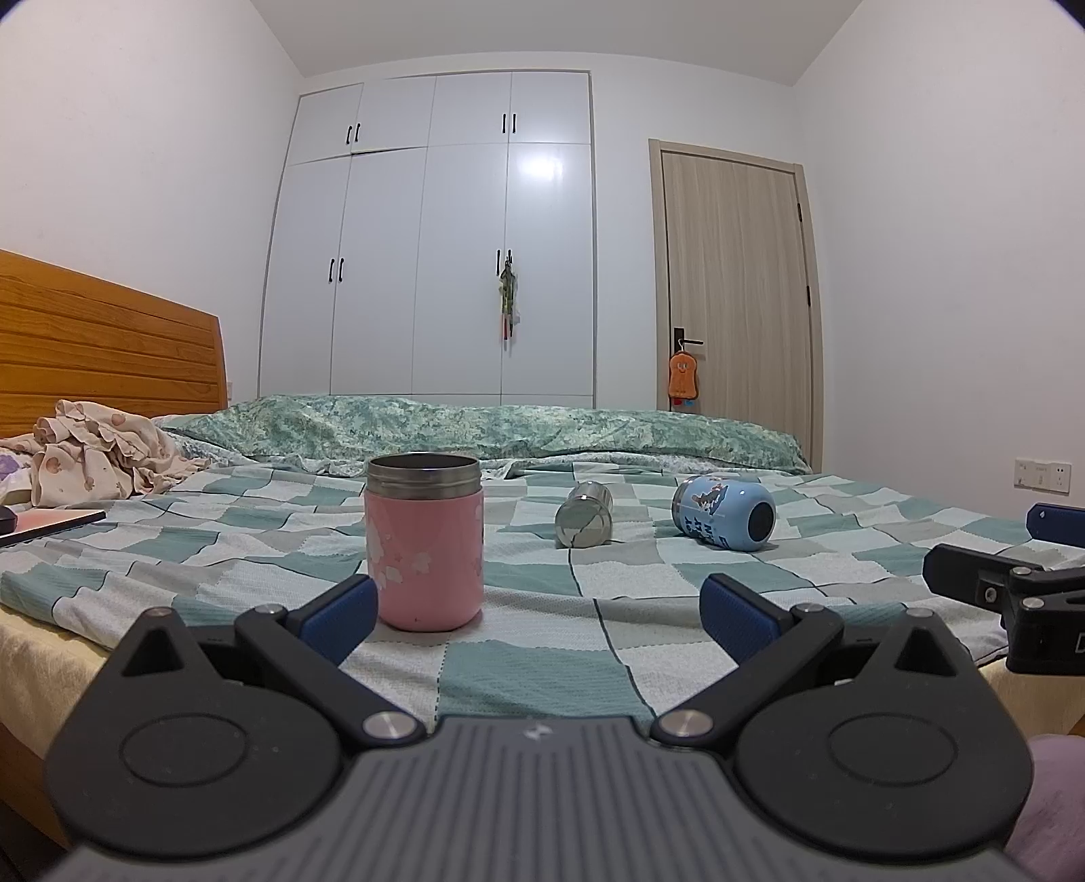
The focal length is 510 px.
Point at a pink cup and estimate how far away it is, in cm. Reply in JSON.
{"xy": [424, 501], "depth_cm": 30.1}
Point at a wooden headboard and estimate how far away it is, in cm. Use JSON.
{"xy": [114, 332], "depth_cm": 116.6}
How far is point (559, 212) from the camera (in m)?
2.30
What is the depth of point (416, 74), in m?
2.24
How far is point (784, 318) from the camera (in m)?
2.34
